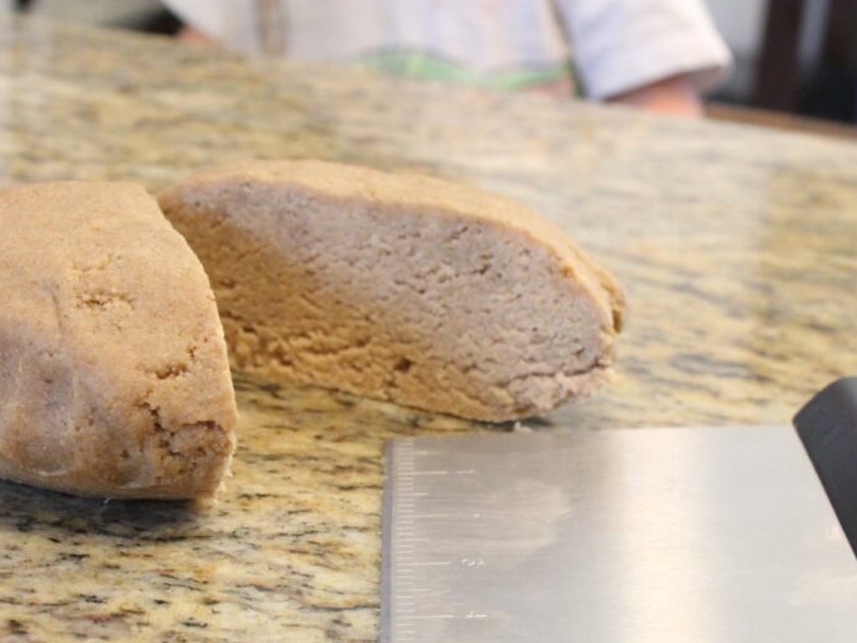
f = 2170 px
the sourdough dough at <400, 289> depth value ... 58cm
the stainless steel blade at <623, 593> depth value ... 51cm
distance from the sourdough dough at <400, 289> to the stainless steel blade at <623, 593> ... 11cm
